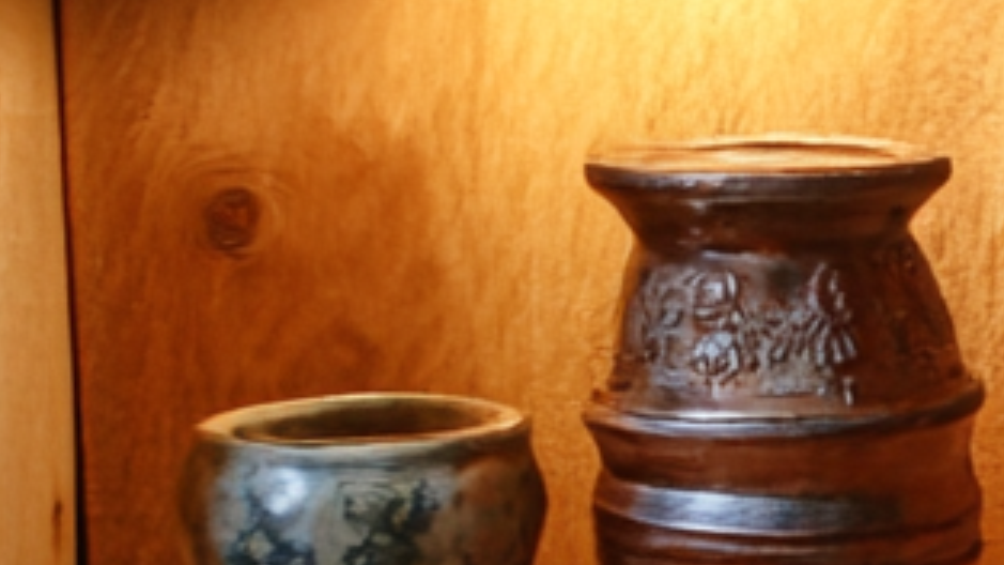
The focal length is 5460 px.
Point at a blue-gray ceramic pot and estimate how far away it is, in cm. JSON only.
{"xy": [360, 544], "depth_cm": 236.9}
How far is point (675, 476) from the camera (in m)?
2.40
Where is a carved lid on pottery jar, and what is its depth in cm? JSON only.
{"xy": [761, 178], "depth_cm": 238.9}
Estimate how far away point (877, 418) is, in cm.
240.0
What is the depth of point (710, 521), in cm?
239.2
